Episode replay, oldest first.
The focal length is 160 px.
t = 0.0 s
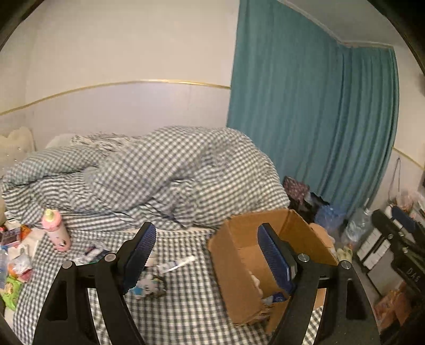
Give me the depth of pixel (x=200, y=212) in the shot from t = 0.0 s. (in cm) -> about 53.7 cm
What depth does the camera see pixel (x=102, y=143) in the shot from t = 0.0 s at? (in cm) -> about 67.2 cm
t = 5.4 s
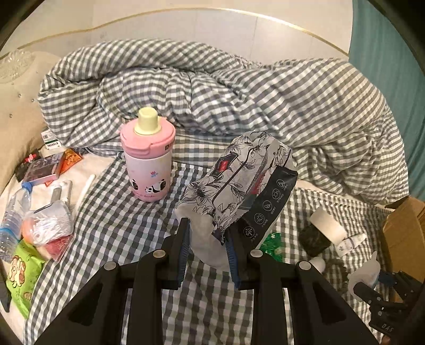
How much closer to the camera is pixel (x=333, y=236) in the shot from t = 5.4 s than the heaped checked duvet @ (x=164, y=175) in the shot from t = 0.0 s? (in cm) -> 30.3 cm
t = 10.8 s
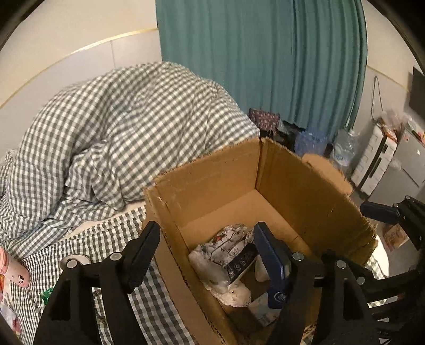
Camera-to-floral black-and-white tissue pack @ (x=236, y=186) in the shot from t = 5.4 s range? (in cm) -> about 11.5 cm
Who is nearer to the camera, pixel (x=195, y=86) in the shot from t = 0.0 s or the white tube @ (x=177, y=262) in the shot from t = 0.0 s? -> the white tube @ (x=177, y=262) in the shot from t = 0.0 s
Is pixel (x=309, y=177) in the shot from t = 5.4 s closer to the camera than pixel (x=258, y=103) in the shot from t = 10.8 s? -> yes
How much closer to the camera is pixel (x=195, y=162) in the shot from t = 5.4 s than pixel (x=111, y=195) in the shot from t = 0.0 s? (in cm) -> 13.9 cm
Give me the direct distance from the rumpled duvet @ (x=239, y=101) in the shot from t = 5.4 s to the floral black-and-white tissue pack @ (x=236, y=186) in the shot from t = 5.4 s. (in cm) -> about 21.4 cm
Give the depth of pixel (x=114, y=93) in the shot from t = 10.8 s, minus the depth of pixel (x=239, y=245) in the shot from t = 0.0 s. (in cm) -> -21.1 cm
